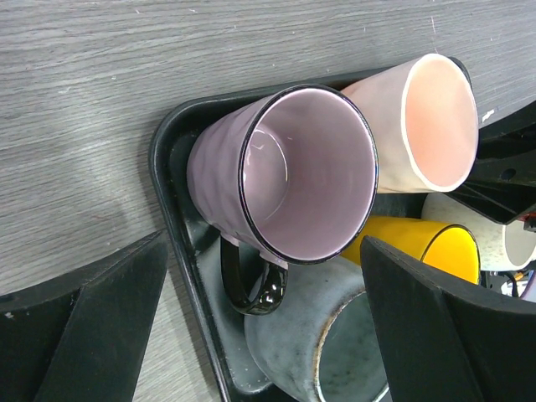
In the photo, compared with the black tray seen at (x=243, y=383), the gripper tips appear higher.
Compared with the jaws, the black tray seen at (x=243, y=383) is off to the left.
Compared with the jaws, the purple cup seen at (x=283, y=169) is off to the right.
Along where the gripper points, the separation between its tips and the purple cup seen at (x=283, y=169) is 9.3 cm.
